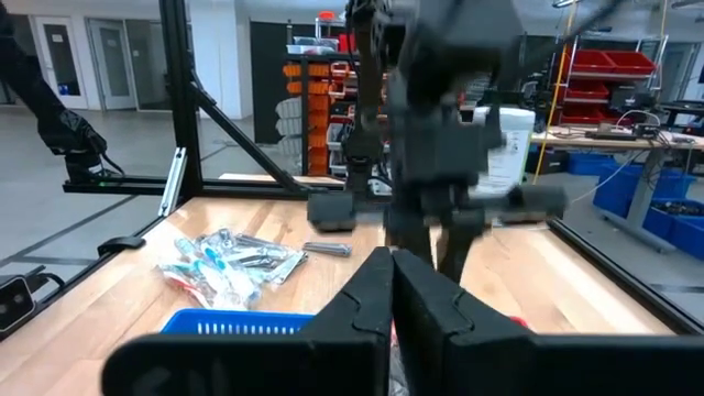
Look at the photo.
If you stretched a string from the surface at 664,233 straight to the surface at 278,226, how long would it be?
Around 3.02m.
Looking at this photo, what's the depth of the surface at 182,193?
It's about 0.74m away.
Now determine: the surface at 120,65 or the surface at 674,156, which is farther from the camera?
the surface at 120,65
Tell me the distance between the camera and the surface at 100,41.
About 4.80m.
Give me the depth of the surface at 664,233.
Estimated at 2.52m.
